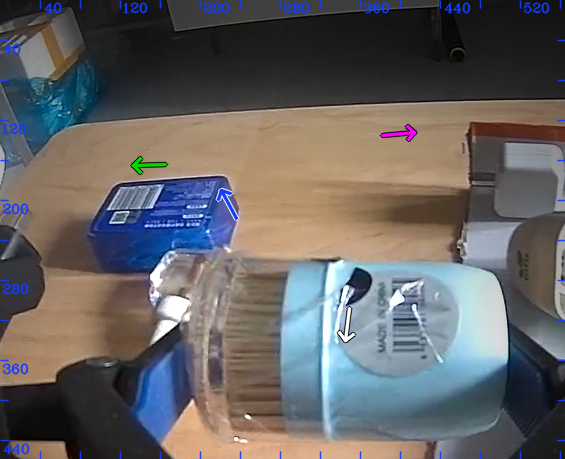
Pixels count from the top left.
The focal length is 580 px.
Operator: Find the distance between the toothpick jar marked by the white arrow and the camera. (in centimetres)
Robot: 10.6 cm
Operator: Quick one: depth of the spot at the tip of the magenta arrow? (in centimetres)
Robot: 42.7 cm
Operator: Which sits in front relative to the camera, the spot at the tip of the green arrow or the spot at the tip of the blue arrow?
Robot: the spot at the tip of the blue arrow
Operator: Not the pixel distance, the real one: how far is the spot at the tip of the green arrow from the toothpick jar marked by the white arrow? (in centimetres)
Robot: 39.4 cm
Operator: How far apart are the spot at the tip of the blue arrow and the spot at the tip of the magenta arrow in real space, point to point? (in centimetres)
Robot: 16.0 cm
